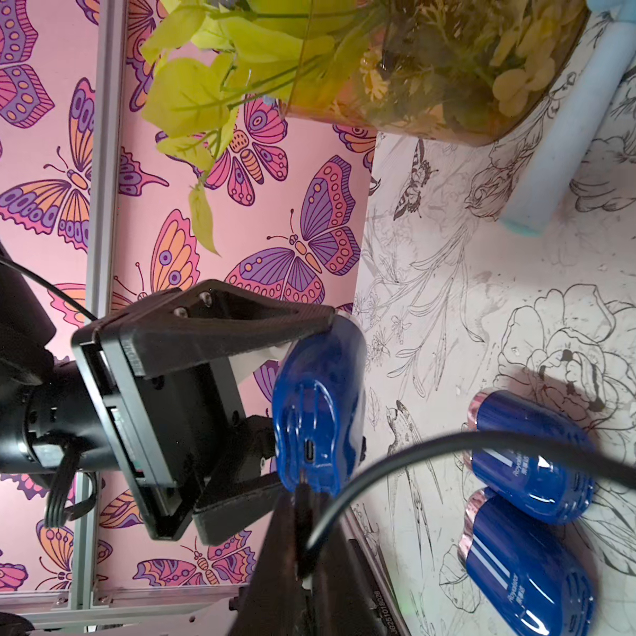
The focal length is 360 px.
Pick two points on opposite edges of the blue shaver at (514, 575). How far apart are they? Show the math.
Real size ≈ 5.1 cm
Edges: (488, 599), (557, 540)
Apparent size = √((557 - 488)² + (599 - 540)²) = 91 px
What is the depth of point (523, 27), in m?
0.215
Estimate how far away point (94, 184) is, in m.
0.525
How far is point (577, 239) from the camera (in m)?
0.206
